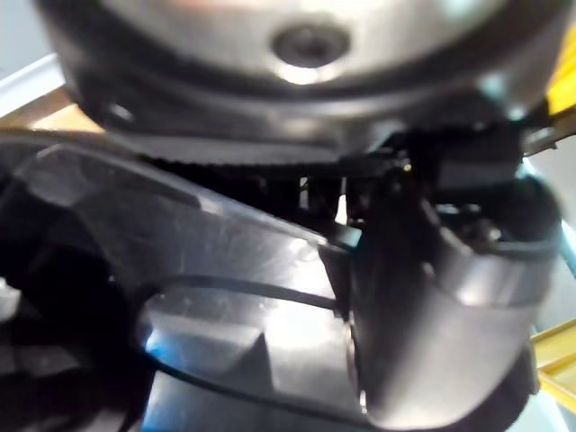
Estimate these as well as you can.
The camera's distance to pixel (250, 169) comes out to 7.2 cm.
In this image, the depth of pixel (356, 70) is roughly 4.6 cm.
Pixel (244, 337) and pixel (60, 177) sit about 8.1 cm from each other.
In this image, the depth of pixel (244, 337) is roughly 9.7 cm.
The camera depth at pixel (476, 410) is 10.7 cm.
Seen from the camera, of pixel (273, 261) and pixel (440, 62) the further one is pixel (273, 261).
